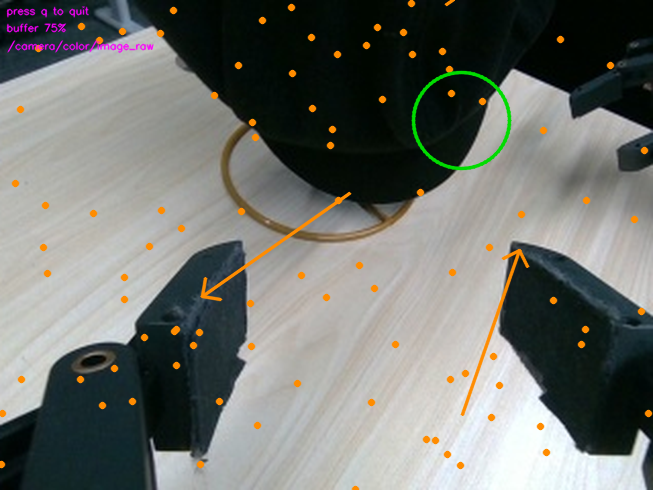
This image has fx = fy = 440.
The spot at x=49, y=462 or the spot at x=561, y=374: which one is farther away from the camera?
the spot at x=561, y=374

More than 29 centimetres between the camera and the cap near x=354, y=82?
no

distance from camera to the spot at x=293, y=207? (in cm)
33.8 centimetres

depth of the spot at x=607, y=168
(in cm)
41.4 centimetres

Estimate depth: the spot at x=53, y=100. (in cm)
38.5 centimetres

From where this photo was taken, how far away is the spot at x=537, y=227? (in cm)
35.6 centimetres

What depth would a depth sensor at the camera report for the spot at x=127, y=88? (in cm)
40.8 centimetres

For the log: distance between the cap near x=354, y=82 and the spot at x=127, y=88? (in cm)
29.3 centimetres

